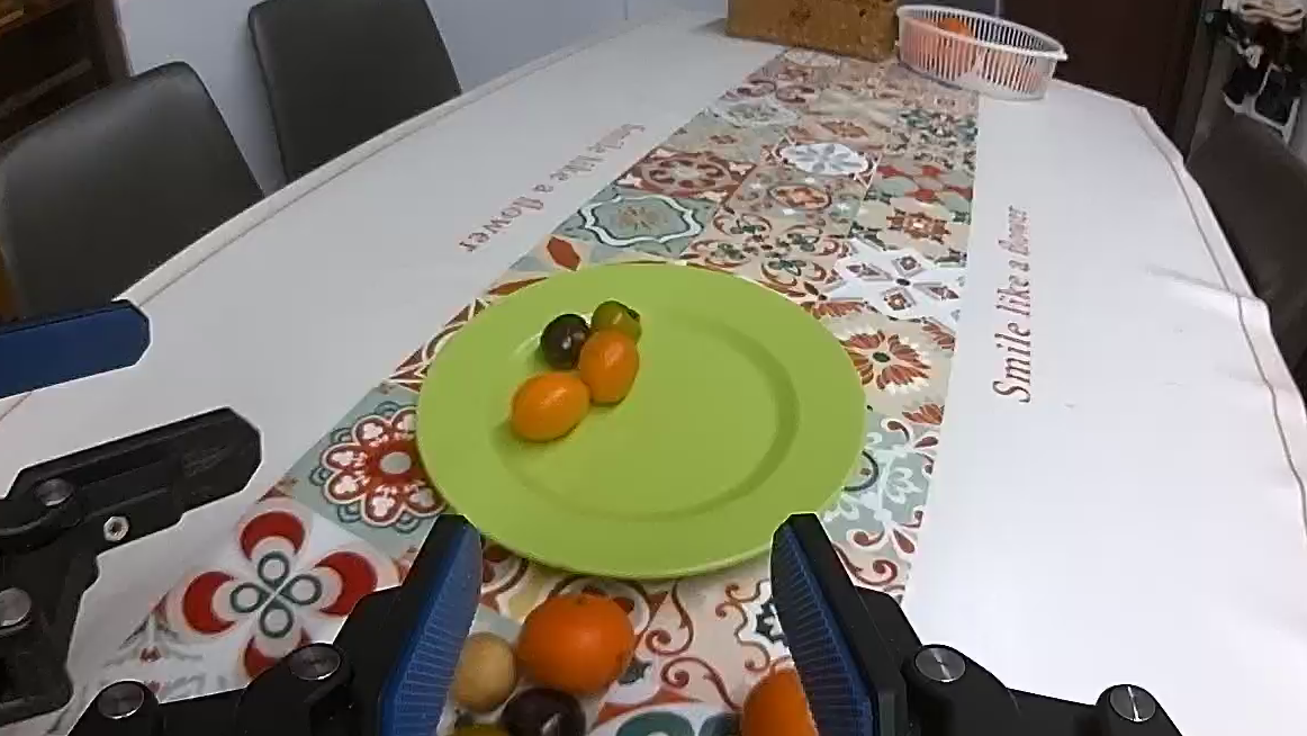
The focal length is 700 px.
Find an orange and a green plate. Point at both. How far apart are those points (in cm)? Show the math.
Orange: at (575, 642), depth ≈ 22.0 cm
Green plate: at (738, 429), depth ≈ 33.7 cm
Gap across the image ≈ 9.3 cm
Depth gap = 33.7 − 22.0 = 11.7 cm
Total distance = √(gap across the image² + depth gap²) = √(9.3² + 11.7²) = 14.9 cm
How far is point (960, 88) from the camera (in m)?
0.83
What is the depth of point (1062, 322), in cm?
40.9
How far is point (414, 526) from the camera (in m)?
0.30
